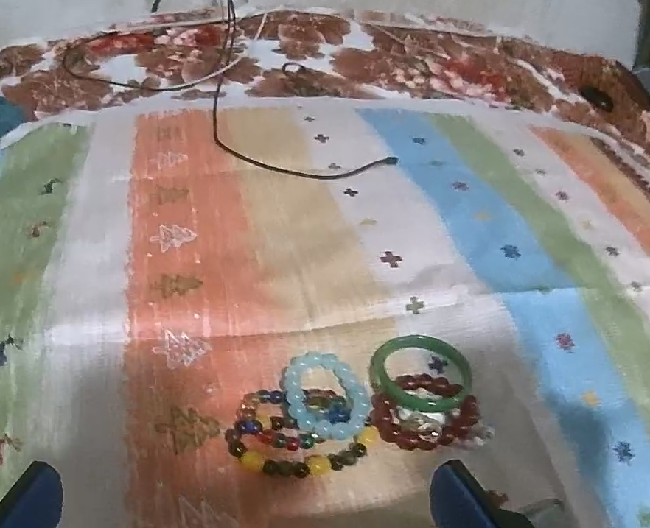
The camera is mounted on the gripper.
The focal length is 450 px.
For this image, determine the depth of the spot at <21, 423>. Depth: 24.3 centimeters.
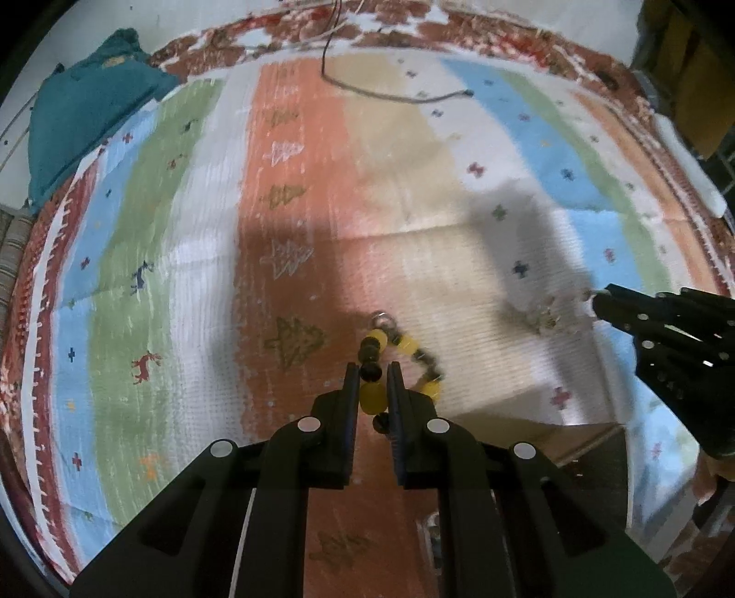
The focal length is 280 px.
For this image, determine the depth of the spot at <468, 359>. Depth: 19.1 centimeters.
